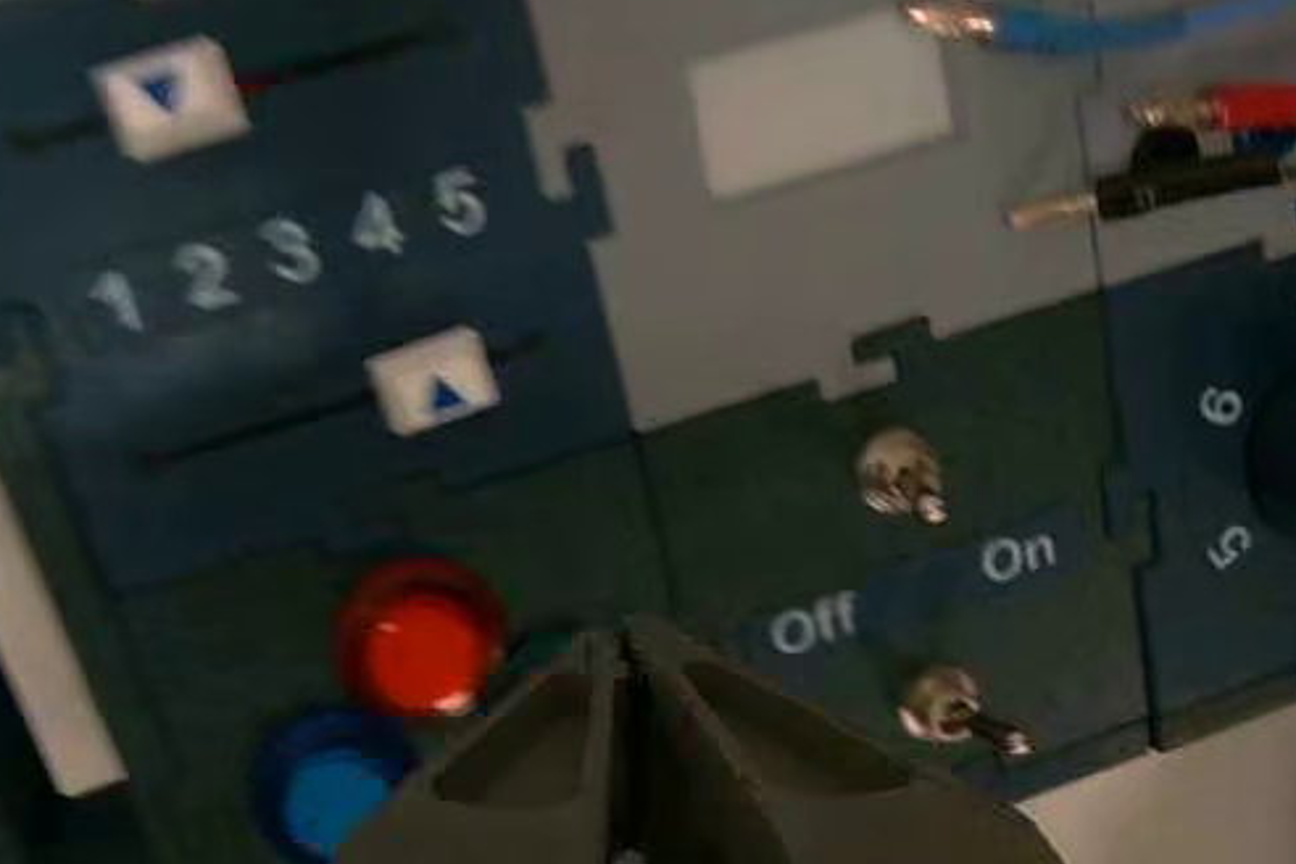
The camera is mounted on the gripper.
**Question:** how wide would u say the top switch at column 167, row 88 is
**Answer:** 21 mm

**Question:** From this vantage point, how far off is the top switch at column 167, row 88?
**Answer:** 171 mm

